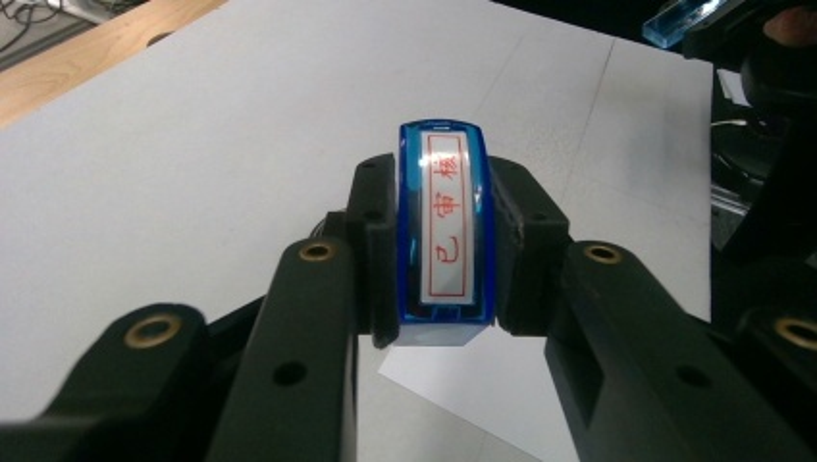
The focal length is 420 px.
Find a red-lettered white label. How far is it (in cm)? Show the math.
Position in the image: (446, 282)
Edges: (447, 133), (447, 303)
Span in pixels = 303 − 133 = 170 px
True span ≈ 4.3 cm
Distance from the camera = focal length × true span ÷ span in pixels = 420 × 4.3 ÷ 170 = 10.6 cm
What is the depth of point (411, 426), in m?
0.208
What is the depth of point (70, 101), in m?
0.332
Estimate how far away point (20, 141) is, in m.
0.301
